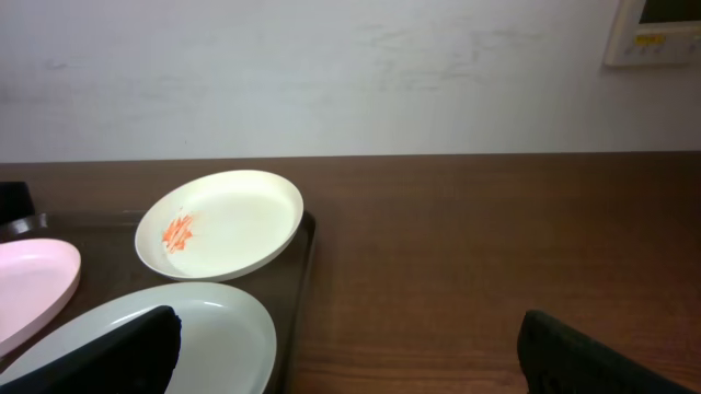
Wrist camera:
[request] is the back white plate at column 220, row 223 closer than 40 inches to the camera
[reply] Yes.
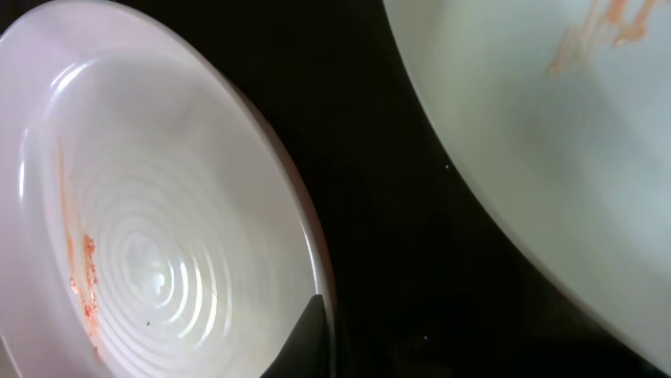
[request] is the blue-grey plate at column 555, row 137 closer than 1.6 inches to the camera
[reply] No.
